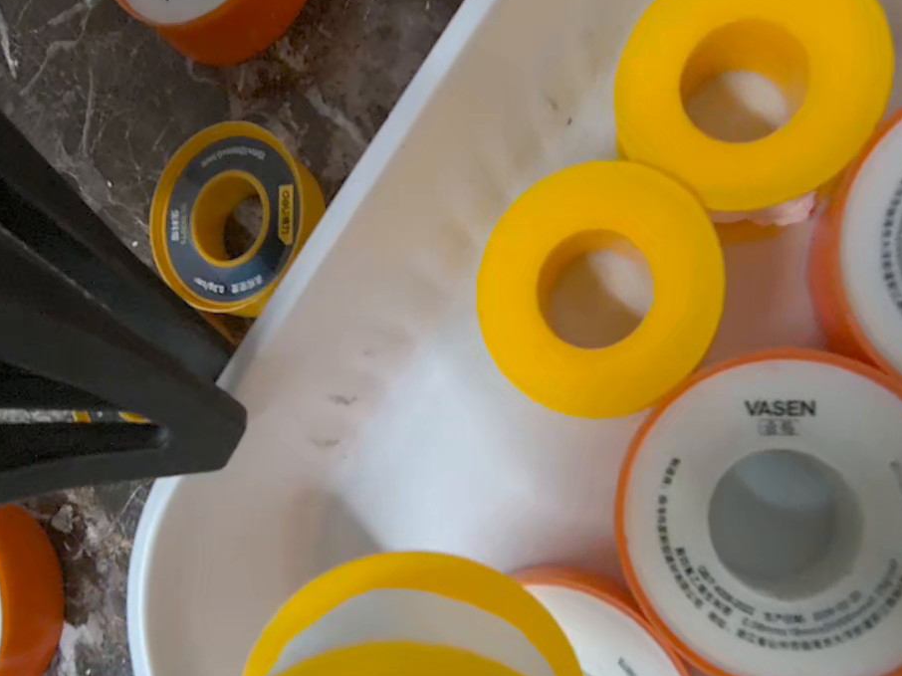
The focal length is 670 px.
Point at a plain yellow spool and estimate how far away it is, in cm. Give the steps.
Pixel: (767, 11)
Edges: (648, 8), (864, 141)
Size in the image = √((864 - 648)² + (141 - 8)²) = 254 px
True size ≈ 5.6 cm
Depth = focal length × true size / size in the image = 670 × 5.6 / 254 = 14.8 cm
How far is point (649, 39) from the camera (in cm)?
16.1
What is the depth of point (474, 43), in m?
0.140
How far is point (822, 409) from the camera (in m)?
0.146
